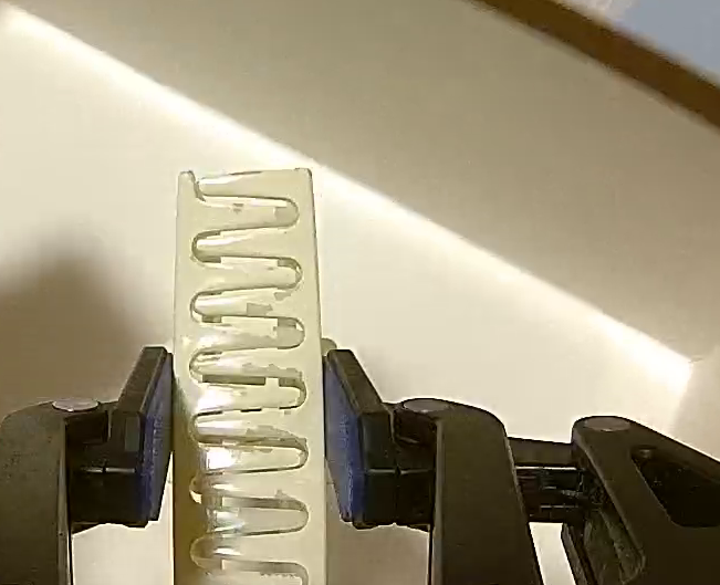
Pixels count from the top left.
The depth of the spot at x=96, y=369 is 0.26 m.
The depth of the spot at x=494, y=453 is 0.09 m.
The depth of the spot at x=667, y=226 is 0.23 m.
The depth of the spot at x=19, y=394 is 0.25 m.
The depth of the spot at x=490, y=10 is 0.20 m.
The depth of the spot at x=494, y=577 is 0.07 m.
